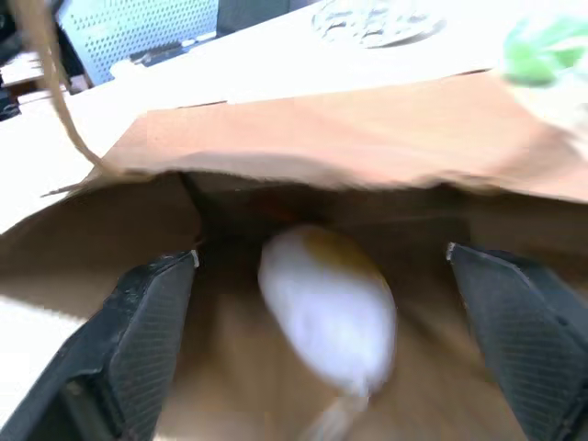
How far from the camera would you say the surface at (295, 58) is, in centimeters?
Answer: ~49.2 cm
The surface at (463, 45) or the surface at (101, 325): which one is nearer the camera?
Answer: the surface at (101, 325)
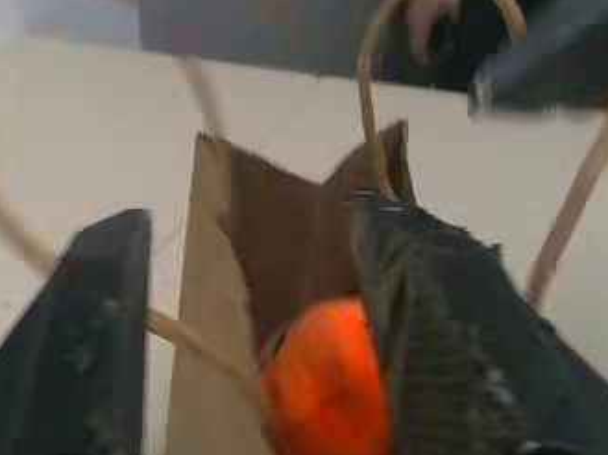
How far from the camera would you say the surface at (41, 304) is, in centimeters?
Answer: ~7.4 cm
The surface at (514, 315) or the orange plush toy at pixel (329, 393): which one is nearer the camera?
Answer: the surface at (514, 315)
